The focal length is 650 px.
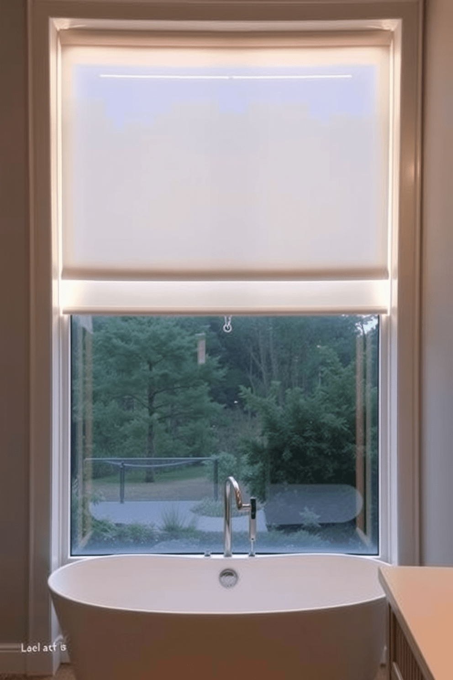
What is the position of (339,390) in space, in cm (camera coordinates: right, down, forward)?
(55, 25, 322)

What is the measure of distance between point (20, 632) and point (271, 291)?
1939mm

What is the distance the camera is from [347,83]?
3.12m

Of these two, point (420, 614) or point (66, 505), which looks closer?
point (420, 614)

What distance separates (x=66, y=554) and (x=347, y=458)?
4.75 ft

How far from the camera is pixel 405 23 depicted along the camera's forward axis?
9.69 ft

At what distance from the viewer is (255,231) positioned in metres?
3.09

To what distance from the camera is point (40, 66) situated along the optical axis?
9.71ft

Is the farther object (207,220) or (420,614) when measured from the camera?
(207,220)

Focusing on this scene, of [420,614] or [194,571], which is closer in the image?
[420,614]

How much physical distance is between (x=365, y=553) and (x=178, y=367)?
1296 millimetres

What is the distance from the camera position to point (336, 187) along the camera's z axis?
3.09 m

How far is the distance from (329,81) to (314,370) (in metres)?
1.39

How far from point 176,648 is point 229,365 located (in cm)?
134

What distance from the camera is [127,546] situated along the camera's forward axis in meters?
3.24

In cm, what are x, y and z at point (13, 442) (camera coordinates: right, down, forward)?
(-98, 47, 298)

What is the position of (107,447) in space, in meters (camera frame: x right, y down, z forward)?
(-0.59, 0.53, 3.23)

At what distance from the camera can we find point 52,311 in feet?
9.82

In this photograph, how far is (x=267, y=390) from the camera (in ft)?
10.6

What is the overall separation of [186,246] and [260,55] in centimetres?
98

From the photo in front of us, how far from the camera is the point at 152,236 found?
3084mm
